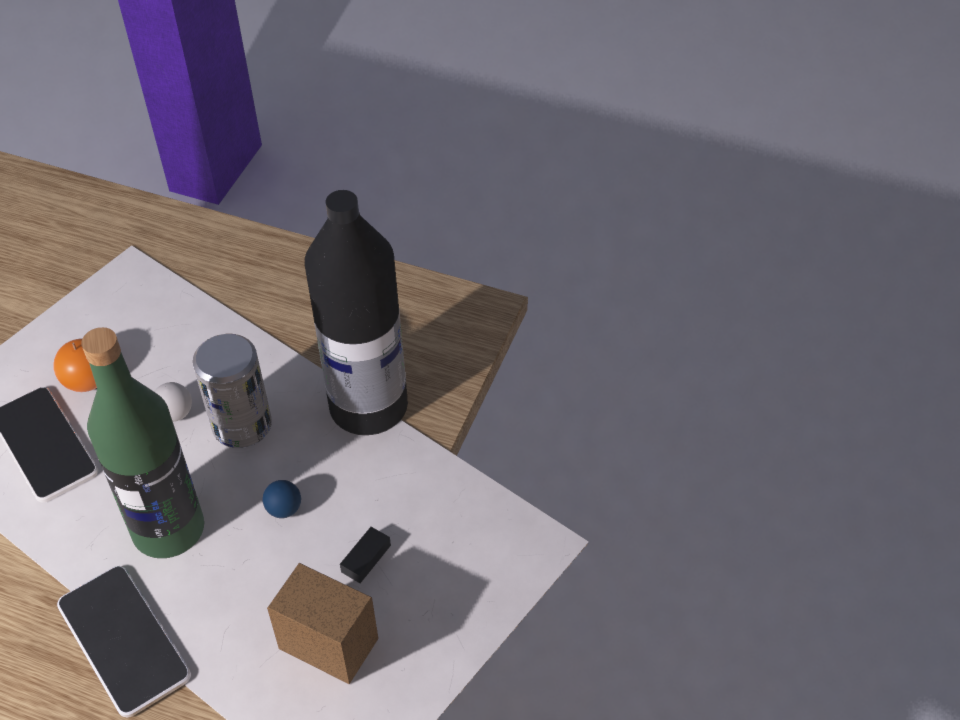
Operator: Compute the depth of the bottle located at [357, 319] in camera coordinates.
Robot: 130 cm
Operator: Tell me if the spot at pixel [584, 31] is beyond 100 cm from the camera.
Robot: Yes
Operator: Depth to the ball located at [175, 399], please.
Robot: 144 cm
